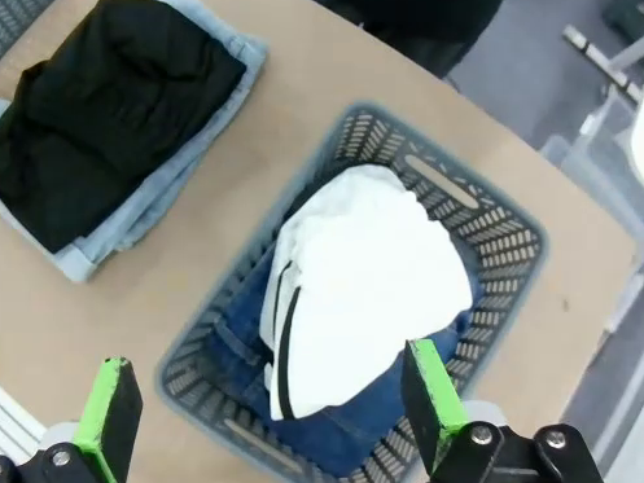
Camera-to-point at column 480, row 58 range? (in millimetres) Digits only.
1579
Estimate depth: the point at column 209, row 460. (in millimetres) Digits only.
450
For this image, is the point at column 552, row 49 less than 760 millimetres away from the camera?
No.
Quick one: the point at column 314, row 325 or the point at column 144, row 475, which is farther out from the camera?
point at column 144, row 475
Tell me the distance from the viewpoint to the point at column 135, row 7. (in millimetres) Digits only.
424
